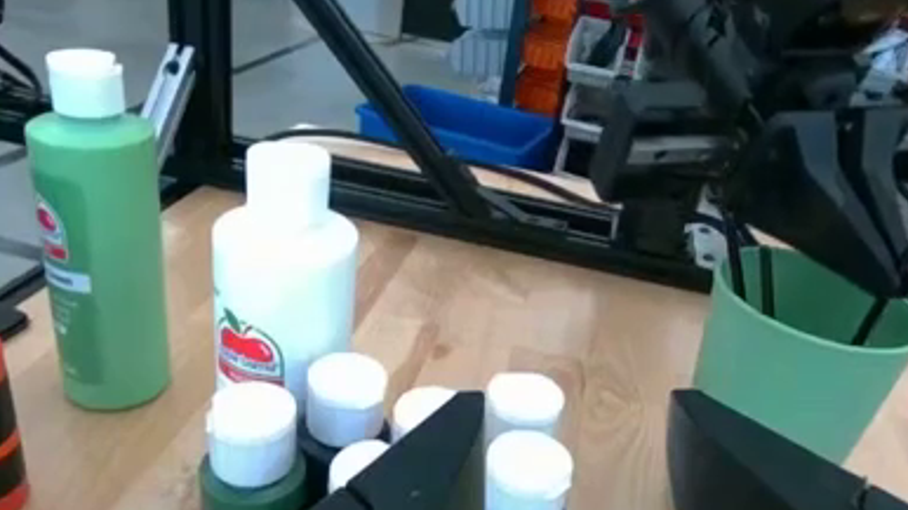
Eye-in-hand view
### Filling the blank in 'the tall white bottle near x=285, y=287 is to the ___ of the tall green bottle near x=97, y=250', which word makes it false, right or left?
left

### Does nudging the tall white bottle near x=285, y=287 on its left side, as the camera sees it, move it closer or farther, relative to the tall green bottle near x=97, y=250?
farther

